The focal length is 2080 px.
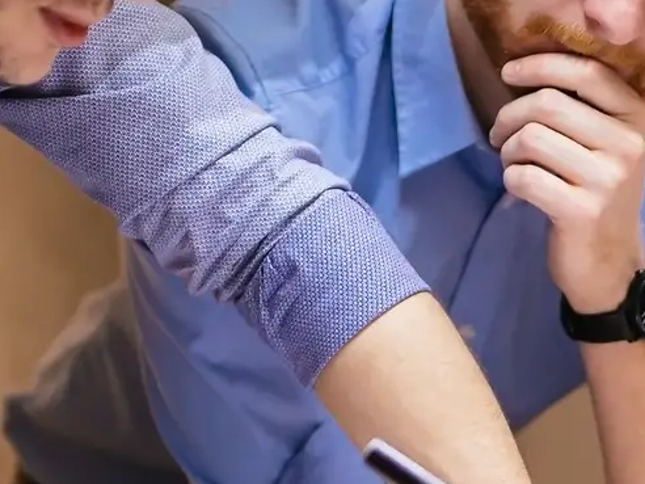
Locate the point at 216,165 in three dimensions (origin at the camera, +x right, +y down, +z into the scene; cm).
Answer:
(-5, -4, 111)

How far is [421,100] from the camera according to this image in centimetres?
128

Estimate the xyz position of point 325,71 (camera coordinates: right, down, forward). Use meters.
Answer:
(0.00, -0.10, 1.28)

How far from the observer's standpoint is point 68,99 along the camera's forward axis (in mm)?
1076

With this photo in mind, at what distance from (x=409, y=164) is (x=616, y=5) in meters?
0.16

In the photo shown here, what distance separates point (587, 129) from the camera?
3.92 feet

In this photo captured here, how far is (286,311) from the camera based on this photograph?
44.2 inches

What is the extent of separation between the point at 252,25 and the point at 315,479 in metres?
0.27

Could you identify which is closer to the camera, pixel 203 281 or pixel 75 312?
pixel 203 281

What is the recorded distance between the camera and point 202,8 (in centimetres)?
125

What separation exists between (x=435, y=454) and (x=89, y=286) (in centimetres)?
36

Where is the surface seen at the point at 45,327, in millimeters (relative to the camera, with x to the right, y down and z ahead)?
(-175, 55, 1349)

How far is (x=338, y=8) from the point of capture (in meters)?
1.31

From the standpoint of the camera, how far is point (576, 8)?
1.23 metres

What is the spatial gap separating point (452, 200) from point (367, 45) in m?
0.11

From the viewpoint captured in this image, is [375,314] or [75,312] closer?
[375,314]

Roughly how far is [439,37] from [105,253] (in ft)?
0.84

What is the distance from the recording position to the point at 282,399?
125 cm

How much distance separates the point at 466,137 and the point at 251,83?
14 cm

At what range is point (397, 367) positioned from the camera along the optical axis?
1.11 m
